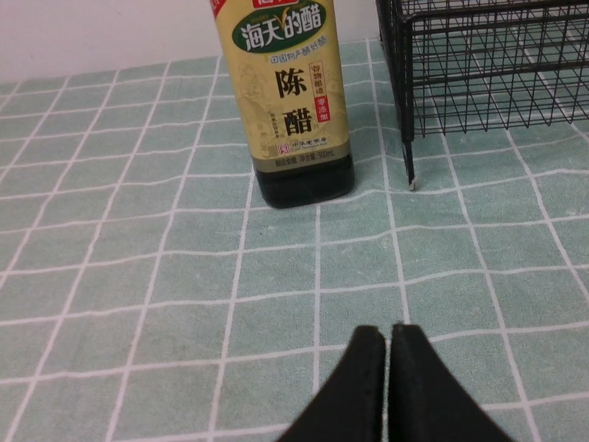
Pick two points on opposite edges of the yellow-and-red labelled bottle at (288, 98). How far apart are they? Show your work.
Actual span ≈ 6.1 cm
Edge pixels: (238, 104), (344, 92)
Span in pixels = √((344 - 238)² + (104 - 92)²) = 107 px
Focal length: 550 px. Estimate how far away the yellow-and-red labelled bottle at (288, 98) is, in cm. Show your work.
Distance = focal length · actual span / span in pixels = 550 · 6.1 / 107 = 31.4 cm
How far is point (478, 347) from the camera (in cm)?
27.8
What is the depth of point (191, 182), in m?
0.40
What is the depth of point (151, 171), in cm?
41.1
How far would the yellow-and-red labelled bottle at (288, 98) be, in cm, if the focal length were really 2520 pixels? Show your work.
Distance = focal length · actual span / span in pixels = 2520 · 6.1 / 107 = 143.7 cm
